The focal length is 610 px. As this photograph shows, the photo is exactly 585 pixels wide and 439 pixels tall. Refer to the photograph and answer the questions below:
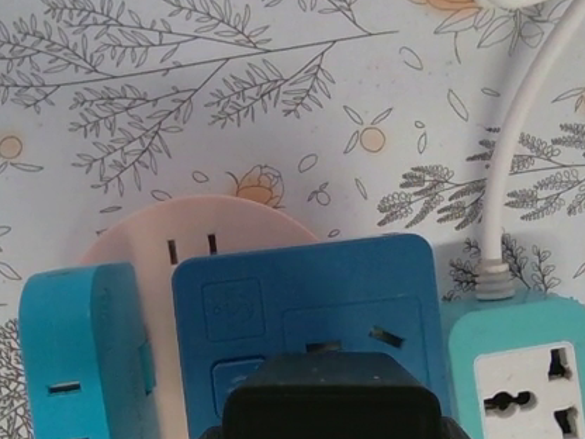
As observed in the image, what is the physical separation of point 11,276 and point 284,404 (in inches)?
7.09

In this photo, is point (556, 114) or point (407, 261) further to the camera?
point (556, 114)

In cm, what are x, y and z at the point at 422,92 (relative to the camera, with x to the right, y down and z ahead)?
(4.9, -4.7, 22.7)

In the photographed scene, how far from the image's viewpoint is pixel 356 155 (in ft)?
0.739

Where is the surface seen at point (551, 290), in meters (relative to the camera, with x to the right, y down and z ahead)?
(0.098, 0.027, 0.224)

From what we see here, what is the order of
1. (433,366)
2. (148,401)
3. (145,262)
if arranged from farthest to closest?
1. (145,262)
2. (148,401)
3. (433,366)

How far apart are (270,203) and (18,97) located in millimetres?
99

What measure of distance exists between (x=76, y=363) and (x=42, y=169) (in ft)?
0.359

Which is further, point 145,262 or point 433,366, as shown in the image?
point 145,262

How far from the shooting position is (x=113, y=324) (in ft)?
0.504

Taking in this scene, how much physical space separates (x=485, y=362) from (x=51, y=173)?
0.539ft

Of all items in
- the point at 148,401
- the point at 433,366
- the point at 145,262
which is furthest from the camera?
the point at 145,262

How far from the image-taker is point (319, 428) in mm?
71

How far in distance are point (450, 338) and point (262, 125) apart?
0.100m

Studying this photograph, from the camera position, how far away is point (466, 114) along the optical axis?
0.742 feet

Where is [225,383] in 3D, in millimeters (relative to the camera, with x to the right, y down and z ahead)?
(-14, 36, 133)

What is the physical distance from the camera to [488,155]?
0.226 meters

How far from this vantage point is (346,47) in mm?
227

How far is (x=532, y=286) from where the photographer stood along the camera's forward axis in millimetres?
224

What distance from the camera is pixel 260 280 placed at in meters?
0.135

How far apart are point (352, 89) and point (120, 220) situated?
0.318 feet

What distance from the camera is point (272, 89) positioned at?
0.741 feet
